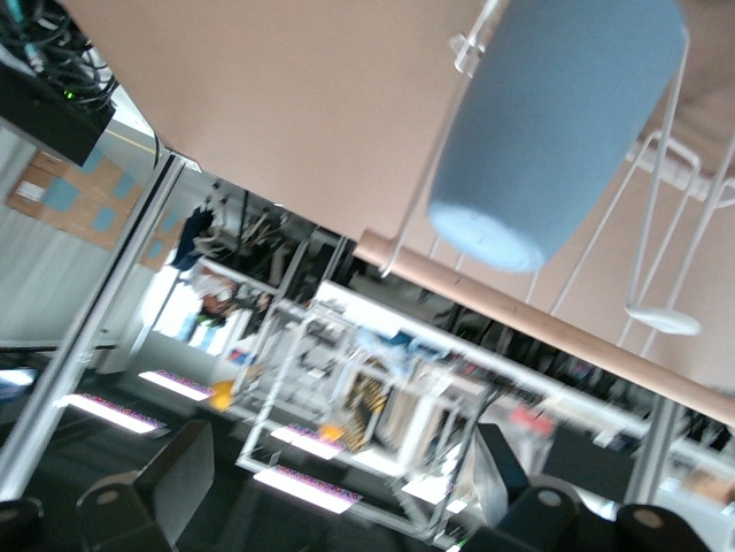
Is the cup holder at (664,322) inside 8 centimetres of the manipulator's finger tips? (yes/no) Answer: No.
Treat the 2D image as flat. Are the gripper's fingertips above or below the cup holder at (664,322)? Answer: Below.
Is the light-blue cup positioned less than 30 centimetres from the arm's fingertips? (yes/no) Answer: Yes.
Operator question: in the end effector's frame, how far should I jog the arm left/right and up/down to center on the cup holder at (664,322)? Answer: Right: 13.4 centimetres, up: 4.3 centimetres.
